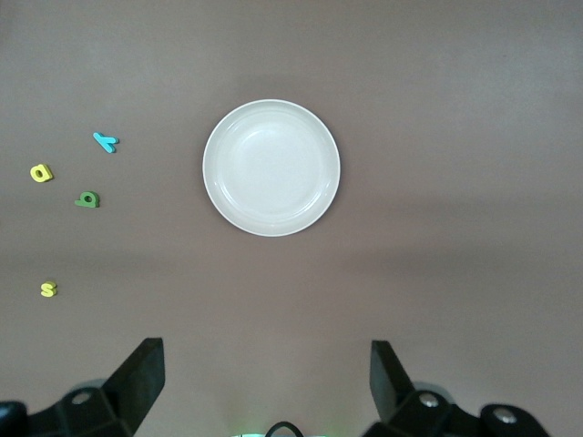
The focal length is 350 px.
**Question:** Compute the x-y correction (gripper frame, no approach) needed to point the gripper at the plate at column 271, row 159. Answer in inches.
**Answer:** left: 0.7 inches; up: 4.2 inches

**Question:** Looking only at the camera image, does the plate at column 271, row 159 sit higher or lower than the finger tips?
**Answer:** higher

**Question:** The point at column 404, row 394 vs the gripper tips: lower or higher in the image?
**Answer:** lower

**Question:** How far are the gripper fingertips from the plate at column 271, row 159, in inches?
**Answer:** ~15.3 inches

